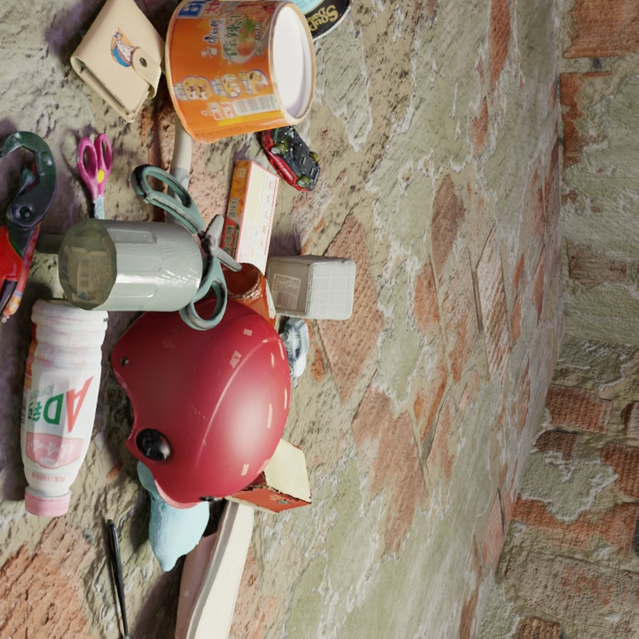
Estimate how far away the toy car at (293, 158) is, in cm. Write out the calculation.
Opposite edges: (264, 130), (313, 189)
Real span ≈ 10.2 cm
Span in the image = √((313 − 264)² + (189 − 130)²) = 77 px
Focal length ≈ 810 px
Distance from the camera = focal length × real span / span in the image = 810 × 10.2 / 77 = 107.3 cm
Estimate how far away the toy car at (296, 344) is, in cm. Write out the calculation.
Opposite edges: (287, 317), (302, 373)
Real span ≈ 8.5 cm
Span in the image = √((302 − 287)² + (373 − 317)²) = 58 px
Distance from the camera = focal length × real span / span in the image = 810 × 8.5 / 58 = 118.7 cm
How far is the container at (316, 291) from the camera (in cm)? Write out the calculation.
Opposite edges: (266, 277), (355, 277)
Real span ≈ 12.5 cm
Span in the image = 355 − 266 = 89 px
Distance from the camera = focal length × real span / span in the image = 810 × 12.5 / 89 = 113.8 cm
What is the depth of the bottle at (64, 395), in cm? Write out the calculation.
Opposite edges: (70, 303), (45, 517)
Real span ≈ 19.7 cm
Span in the image = √((70 − 45)² + (517 − 303)²) = 215 px
Distance from the camera = focal length × real span / span in the image = 810 × 19.7 / 215 = 74.2 cm
